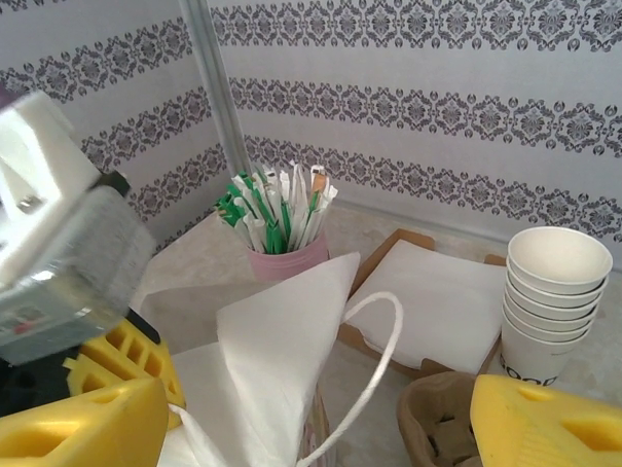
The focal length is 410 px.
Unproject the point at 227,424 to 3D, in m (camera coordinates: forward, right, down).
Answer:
(0.197, -0.041, 0.094)

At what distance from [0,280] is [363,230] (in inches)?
27.42

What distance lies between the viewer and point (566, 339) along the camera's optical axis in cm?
39.7

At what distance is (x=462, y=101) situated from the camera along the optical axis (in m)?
0.624

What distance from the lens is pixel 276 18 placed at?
0.736 metres

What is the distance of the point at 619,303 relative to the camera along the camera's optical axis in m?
0.552

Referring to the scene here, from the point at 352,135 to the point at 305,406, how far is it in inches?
25.79

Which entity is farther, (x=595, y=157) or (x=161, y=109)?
(x=161, y=109)

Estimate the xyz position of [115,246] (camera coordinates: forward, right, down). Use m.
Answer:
(0.117, -0.057, 0.004)

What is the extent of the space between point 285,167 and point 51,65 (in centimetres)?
47.4

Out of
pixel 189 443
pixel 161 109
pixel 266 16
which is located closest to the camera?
pixel 189 443

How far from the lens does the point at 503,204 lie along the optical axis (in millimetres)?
676

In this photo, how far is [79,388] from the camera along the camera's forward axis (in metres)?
0.148

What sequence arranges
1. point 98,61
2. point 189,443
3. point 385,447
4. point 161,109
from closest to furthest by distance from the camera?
point 189,443
point 385,447
point 98,61
point 161,109

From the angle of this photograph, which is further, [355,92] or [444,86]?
[355,92]

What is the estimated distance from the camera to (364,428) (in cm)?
47.0

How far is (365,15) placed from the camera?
639mm

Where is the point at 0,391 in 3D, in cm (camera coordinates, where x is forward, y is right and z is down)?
(13.1, -10.2, 5.2)

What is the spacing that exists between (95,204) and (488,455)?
118 mm

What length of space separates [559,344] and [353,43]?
0.542 m

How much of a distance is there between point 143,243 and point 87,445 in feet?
0.248

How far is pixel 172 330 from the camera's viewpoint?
0.314 metres

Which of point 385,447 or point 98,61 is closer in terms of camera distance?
point 385,447
